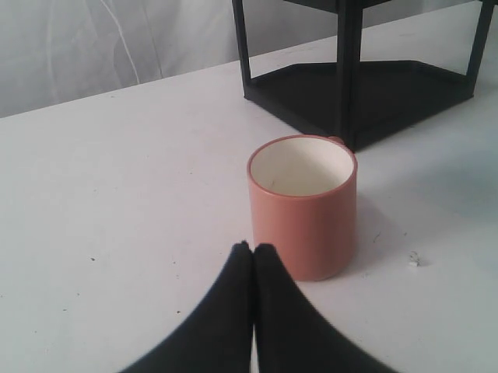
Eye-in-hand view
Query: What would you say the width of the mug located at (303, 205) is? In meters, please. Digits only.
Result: 0.077
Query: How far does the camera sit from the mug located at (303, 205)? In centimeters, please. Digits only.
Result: 25.0
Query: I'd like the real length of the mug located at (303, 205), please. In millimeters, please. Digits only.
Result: 113
